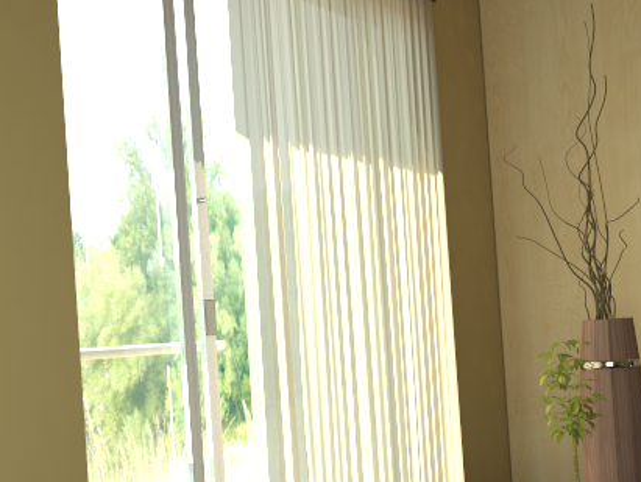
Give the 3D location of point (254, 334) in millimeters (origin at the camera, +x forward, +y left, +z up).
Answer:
(4278, 202, -289)

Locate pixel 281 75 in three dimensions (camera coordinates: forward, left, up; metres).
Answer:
(4.61, 0.13, 0.54)

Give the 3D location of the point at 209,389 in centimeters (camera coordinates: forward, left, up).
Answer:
(445, 36, -48)

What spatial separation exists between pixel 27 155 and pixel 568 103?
3504 millimetres

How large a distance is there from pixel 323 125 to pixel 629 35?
1989 mm

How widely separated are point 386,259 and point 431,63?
3.44ft

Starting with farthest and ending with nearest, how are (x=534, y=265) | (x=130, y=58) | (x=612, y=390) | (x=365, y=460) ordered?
(x=534, y=265) > (x=612, y=390) > (x=365, y=460) > (x=130, y=58)

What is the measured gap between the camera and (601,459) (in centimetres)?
531

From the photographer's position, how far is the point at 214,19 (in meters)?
7.68

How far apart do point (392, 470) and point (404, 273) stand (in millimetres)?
757

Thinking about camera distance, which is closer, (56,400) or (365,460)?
(56,400)

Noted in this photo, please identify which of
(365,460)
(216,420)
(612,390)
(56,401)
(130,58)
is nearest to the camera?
(56,401)

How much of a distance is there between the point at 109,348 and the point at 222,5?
4.17 metres

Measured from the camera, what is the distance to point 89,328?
12.6 ft

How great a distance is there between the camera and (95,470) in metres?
3.81

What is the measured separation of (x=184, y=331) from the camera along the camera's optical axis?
4.29 m

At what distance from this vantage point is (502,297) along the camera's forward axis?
21.2 feet

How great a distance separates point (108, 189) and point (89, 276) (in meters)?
0.28

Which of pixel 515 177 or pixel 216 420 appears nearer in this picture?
pixel 216 420

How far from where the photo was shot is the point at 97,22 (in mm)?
4035

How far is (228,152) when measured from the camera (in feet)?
25.2

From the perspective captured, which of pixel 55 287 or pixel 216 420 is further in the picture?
pixel 216 420

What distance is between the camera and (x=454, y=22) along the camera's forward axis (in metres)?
6.26
